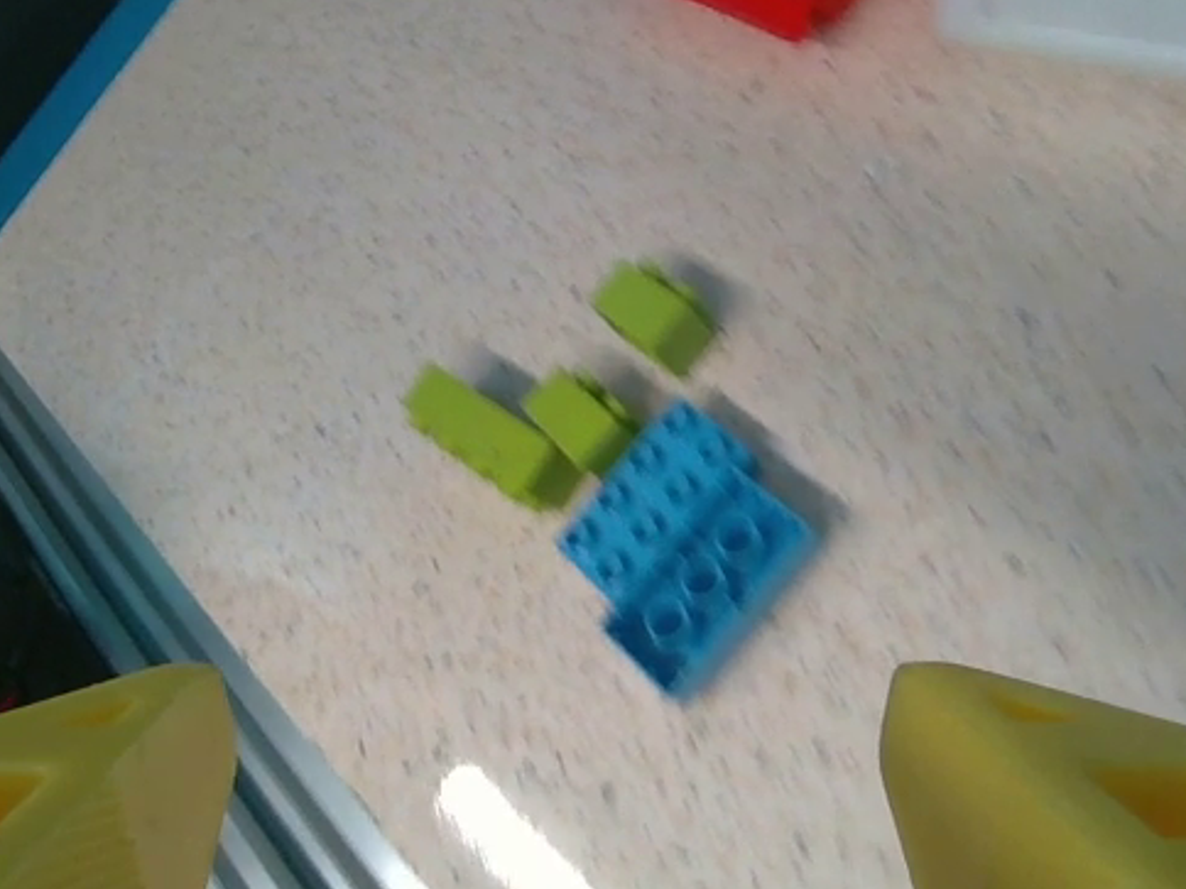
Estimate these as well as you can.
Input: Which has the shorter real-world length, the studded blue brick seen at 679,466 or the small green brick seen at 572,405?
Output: small green brick
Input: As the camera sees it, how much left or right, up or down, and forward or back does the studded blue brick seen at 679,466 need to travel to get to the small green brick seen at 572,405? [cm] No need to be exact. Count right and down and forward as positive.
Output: (-3, -2, 1)
